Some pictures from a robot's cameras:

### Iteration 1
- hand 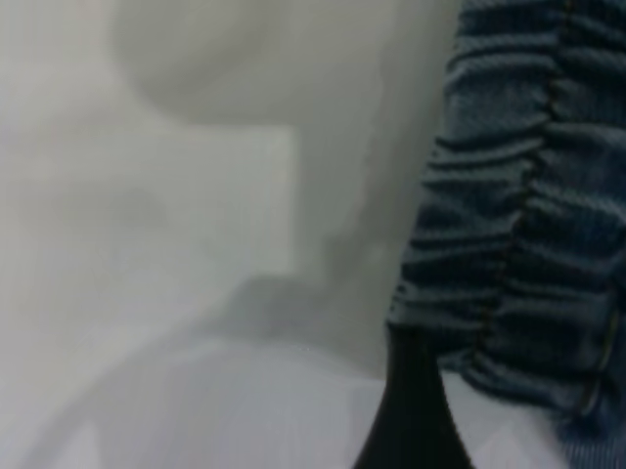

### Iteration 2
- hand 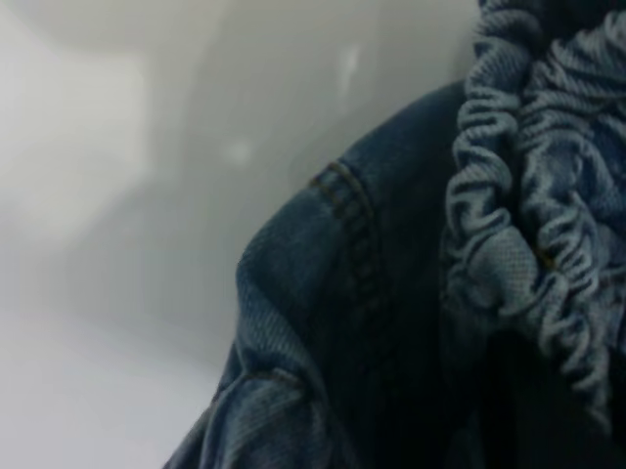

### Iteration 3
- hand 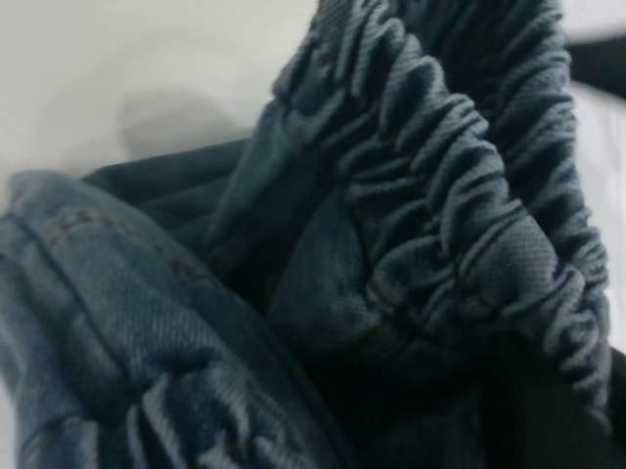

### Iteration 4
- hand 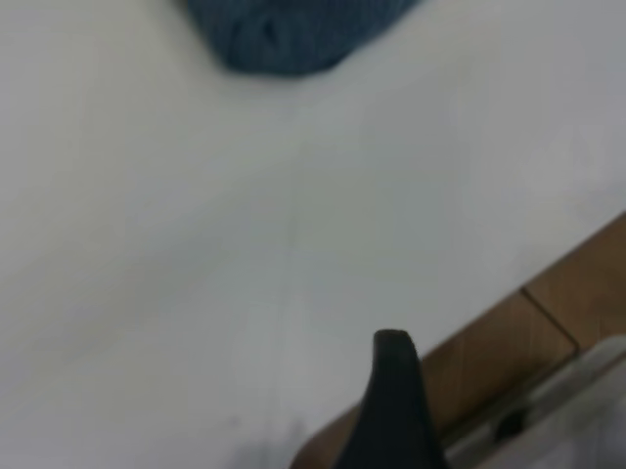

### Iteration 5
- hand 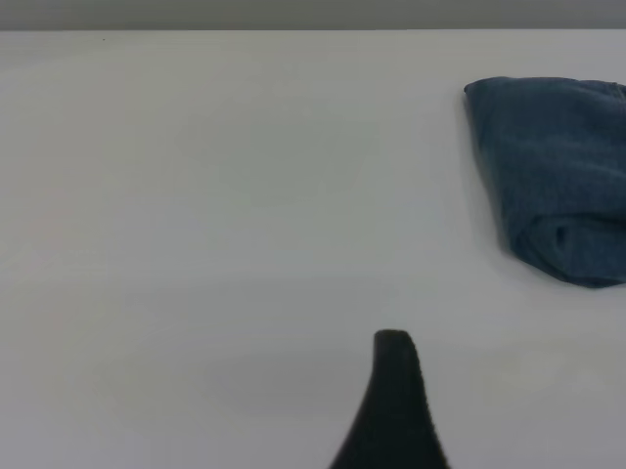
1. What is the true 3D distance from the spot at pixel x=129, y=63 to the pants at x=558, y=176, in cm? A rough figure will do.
47 cm
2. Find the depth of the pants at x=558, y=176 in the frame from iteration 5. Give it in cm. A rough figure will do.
56 cm
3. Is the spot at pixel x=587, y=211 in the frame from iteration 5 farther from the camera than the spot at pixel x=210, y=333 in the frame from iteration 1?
Yes
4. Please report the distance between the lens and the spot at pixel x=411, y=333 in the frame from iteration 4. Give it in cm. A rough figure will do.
43 cm
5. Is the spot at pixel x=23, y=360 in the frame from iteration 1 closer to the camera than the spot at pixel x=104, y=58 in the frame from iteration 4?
Yes
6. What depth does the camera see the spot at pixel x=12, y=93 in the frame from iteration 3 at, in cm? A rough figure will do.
31 cm
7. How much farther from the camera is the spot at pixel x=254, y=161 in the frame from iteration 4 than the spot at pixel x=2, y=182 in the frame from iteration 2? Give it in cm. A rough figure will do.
29 cm
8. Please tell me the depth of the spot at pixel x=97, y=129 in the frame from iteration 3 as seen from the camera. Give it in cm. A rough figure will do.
32 cm
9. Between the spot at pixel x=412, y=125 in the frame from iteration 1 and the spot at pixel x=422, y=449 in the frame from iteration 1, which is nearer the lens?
The spot at pixel x=422, y=449 in the frame from iteration 1
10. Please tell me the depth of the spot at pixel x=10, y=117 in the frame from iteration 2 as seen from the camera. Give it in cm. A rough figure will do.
16 cm
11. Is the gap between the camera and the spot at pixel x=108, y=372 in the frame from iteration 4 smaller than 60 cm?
Yes
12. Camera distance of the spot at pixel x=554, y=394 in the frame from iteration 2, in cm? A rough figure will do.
10 cm
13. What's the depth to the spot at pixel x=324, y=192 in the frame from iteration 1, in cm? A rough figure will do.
15 cm
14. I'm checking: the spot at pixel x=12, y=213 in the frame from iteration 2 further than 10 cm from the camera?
Yes
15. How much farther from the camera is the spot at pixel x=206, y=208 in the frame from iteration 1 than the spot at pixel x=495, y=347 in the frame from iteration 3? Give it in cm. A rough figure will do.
3 cm
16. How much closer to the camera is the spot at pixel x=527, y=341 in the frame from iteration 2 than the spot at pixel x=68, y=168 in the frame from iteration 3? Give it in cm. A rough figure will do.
20 cm
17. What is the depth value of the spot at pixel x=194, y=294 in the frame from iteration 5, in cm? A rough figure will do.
51 cm
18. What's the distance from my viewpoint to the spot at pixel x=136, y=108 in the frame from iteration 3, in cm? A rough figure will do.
33 cm
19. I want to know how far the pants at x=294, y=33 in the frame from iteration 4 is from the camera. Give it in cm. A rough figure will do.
44 cm
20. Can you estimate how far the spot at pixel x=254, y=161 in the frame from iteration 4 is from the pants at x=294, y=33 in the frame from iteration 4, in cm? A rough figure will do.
10 cm
